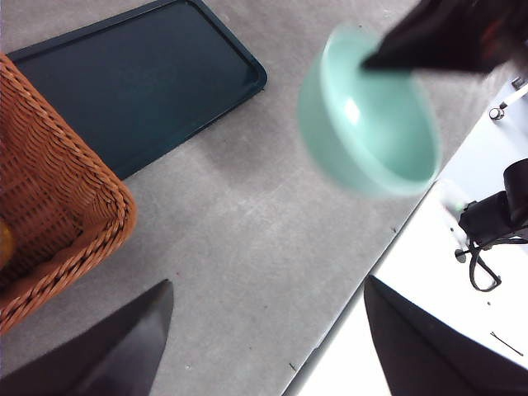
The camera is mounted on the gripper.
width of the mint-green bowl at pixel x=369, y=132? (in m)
approx. 0.129 meters
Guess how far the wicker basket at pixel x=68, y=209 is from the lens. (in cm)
approx. 32.3 centimeters
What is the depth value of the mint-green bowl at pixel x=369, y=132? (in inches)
approx. 13.8 inches
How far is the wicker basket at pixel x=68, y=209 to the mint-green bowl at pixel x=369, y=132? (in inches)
approx. 10.9 inches
